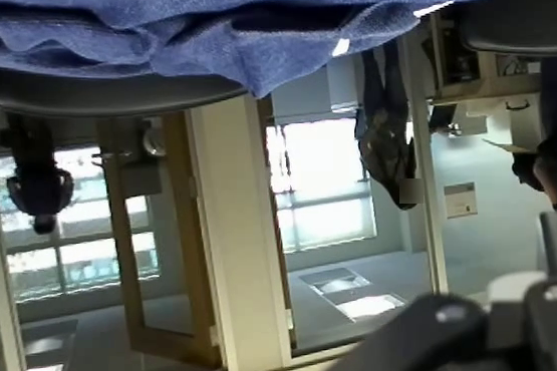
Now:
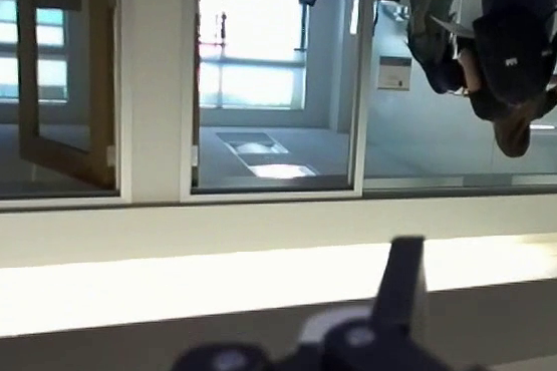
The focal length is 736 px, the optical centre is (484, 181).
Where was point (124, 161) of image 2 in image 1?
[227, 338]
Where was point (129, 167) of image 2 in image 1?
[232, 343]
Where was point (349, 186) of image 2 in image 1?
hidden
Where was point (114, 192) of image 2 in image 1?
[222, 370]
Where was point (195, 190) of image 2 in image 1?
[295, 352]
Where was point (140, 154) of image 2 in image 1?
[239, 328]
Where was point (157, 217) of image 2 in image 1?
out of view
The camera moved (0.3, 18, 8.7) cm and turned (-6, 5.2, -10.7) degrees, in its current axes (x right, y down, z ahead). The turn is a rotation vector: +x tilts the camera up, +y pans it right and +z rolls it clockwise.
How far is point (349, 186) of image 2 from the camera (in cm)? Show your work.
Same point in image 1: hidden, so can't triangulate
Depth by eye ≈ 407.0 cm
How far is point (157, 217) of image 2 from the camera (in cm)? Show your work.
Same point in image 1: out of view, so can't triangulate
Depth by eye ≈ 332.5 cm
